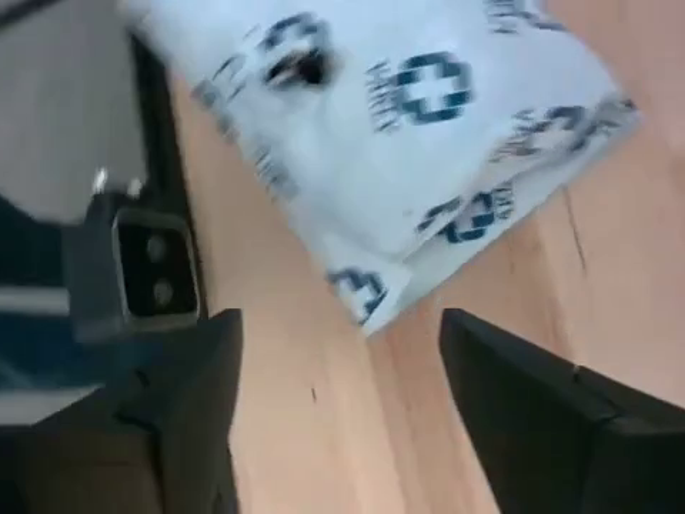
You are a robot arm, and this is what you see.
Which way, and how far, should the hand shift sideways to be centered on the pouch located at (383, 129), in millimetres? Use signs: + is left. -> -11
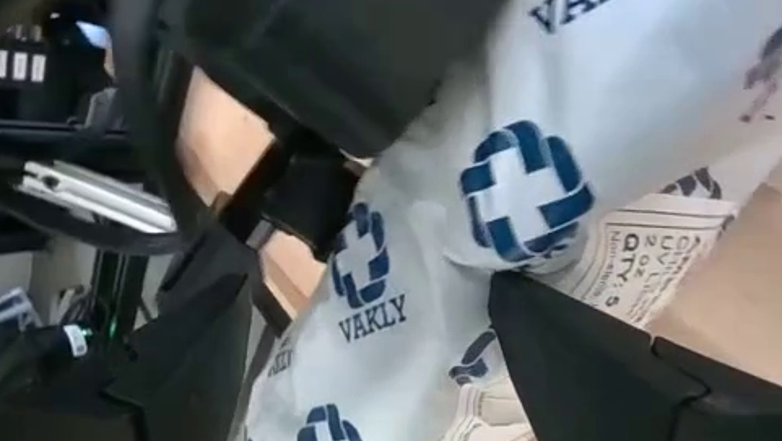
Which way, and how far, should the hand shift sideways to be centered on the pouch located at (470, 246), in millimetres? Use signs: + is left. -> -14
